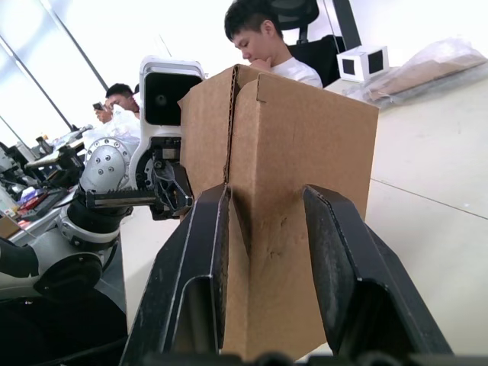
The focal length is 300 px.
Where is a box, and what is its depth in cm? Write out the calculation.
Position in the image: (361, 62)
Edges: (340, 66), (388, 60)
Size in pixels = √((388 − 340)² + (66 − 60)²) = 48 px
Real size ≈ 11.9 cm
Distance from the camera = focal length × real size / size in pixels = 300 × 11.9 / 48 = 74.4 cm
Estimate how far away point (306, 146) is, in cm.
10.4
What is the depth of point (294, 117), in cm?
10.0
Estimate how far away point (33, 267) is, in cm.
31.2
